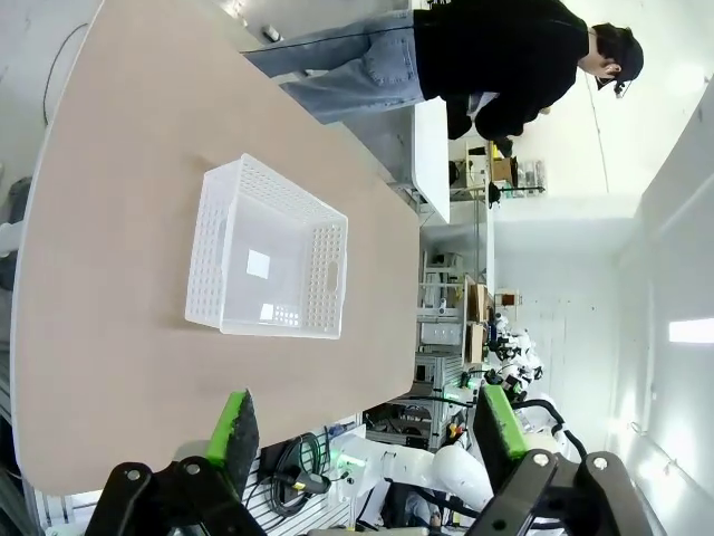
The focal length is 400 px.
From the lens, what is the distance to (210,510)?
80 mm

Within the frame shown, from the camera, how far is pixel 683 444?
2361mm

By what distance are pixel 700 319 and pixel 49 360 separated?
12.609 feet

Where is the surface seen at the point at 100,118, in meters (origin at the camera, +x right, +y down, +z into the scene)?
(-0.270, -0.163, 0.345)

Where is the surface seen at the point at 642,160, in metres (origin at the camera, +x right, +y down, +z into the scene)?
(3.015, -1.194, 3.409)

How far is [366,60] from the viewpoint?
114.4 cm

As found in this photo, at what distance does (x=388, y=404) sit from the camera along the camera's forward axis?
2.979 m

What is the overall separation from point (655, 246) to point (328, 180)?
4.139 meters

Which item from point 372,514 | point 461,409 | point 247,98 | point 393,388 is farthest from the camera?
point 461,409

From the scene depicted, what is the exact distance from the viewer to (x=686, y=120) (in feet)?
9.156

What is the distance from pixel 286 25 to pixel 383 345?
5.511 ft

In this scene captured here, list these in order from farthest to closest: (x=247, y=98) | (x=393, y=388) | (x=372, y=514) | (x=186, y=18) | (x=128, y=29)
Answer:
(x=372, y=514) → (x=393, y=388) → (x=247, y=98) → (x=186, y=18) → (x=128, y=29)

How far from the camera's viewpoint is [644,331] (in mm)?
3525

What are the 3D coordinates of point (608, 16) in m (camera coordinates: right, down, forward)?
(2.515, -2.566, 2.875)

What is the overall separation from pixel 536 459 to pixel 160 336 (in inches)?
17.11

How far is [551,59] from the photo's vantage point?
96.3 centimetres

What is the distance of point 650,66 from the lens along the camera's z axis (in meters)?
2.842

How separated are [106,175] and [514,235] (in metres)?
4.578

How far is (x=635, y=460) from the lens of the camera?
3160mm

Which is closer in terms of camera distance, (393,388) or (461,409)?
(393,388)

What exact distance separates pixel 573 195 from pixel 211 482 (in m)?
4.644

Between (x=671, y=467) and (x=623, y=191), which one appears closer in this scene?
(x=671, y=467)

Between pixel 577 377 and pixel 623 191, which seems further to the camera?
pixel 577 377
